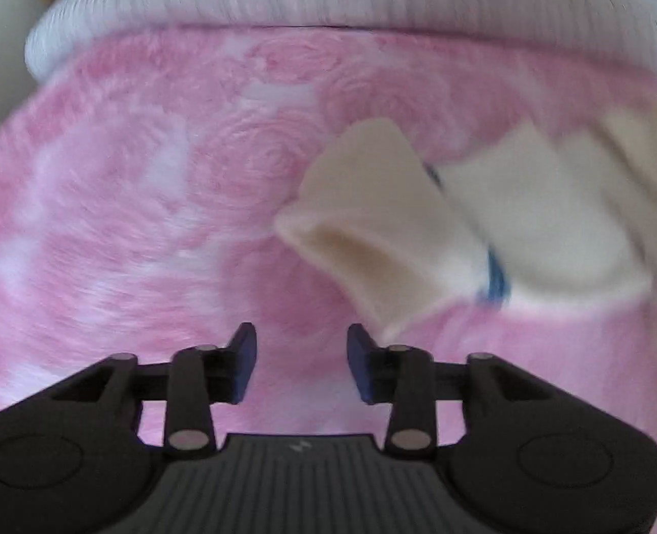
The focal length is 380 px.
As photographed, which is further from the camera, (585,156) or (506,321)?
(585,156)

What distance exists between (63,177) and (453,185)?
328 mm

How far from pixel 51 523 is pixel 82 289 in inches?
8.61

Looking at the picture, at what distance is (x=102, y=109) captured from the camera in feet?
1.080

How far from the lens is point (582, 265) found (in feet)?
0.731

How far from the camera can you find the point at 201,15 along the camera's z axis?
0.391m

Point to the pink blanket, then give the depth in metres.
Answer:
[104, 219], 0.247 metres

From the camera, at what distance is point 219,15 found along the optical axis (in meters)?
0.392

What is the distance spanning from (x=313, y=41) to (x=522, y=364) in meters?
0.395

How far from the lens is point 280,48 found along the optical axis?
0.384 meters

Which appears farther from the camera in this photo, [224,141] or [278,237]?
[224,141]

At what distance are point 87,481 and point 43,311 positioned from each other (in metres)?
0.219

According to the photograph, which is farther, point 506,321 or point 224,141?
point 224,141

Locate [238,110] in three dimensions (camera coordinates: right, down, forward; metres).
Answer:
(-0.081, -0.142, 0.318)

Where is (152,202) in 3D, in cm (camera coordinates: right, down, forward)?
(-13.0, -4.7, 25.7)

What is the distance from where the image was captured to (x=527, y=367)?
18.8 cm

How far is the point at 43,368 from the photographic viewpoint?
0.591ft

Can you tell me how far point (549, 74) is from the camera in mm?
351
